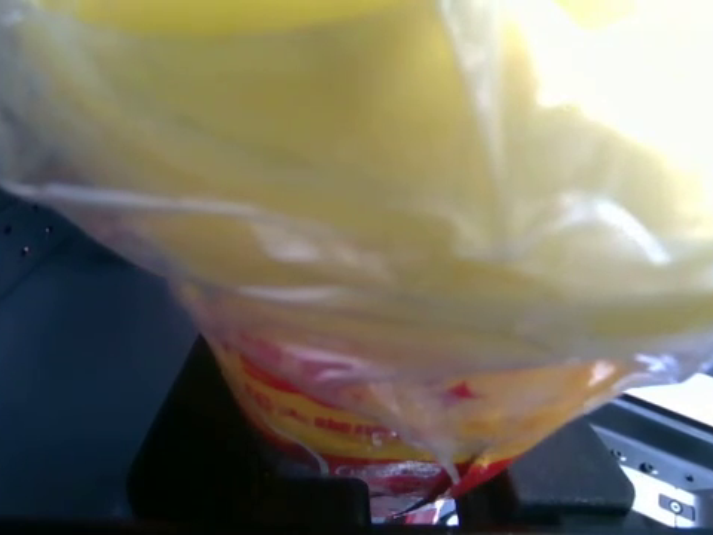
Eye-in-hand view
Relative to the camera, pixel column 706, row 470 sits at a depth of 0.345 meters.
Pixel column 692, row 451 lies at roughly 0.349 meters from the camera.
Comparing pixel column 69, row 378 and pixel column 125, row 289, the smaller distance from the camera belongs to pixel column 69, row 378.
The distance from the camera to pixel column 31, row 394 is 0.273 meters.
